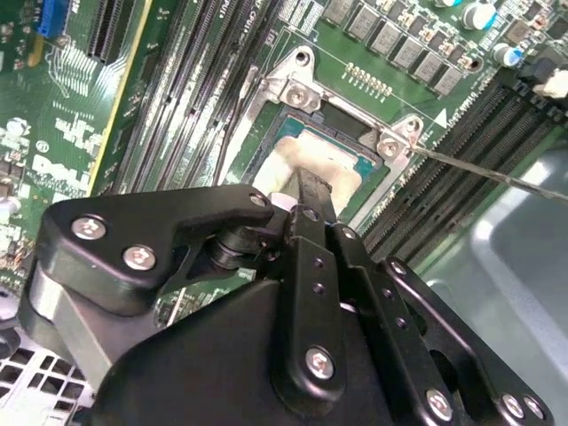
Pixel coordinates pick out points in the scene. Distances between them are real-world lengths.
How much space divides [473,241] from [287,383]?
15.6 cm

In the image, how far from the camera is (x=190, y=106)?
0.15m

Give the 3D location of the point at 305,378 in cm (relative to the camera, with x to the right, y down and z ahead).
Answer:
(0.4, 2.9, 6.0)

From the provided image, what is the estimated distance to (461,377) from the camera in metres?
0.10

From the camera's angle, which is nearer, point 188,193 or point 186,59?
point 188,193

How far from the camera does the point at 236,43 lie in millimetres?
134

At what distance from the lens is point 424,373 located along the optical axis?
7.5 centimetres

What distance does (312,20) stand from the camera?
0.13 metres

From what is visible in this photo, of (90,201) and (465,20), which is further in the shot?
(465,20)

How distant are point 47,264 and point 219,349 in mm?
37

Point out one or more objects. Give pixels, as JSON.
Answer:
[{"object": "thin retention lever", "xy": [498, 175]}]

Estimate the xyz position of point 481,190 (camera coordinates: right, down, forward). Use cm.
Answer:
(9.6, -1.0, 16.9)

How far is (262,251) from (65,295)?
59mm

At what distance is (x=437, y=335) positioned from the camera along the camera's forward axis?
0.10m

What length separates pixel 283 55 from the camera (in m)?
0.14

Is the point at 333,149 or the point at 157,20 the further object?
the point at 333,149

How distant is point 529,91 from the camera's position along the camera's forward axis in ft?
0.44

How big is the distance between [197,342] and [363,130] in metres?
0.12
